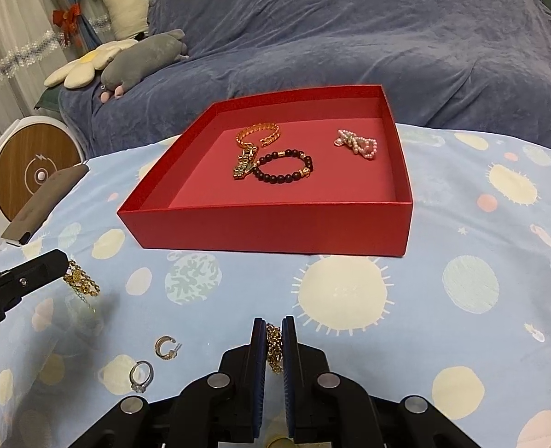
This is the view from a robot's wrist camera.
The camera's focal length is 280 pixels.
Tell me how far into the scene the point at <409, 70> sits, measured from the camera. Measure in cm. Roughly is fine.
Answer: 60 centimeters
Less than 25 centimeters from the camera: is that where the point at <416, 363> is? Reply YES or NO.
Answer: YES
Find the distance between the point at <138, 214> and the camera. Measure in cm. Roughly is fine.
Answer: 22 centimeters
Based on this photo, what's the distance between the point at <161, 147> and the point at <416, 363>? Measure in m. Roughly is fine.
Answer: 0.43 meters
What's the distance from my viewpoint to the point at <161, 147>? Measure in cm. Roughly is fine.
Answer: 41 centimeters
